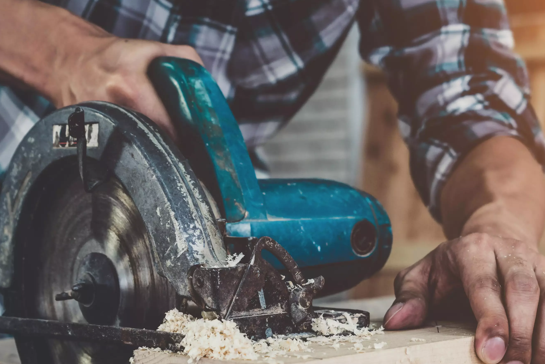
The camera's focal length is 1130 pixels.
Measured point to point, the saw blade at (112, 268) and the teal motor housing at (271, 205) are 124 mm apart.
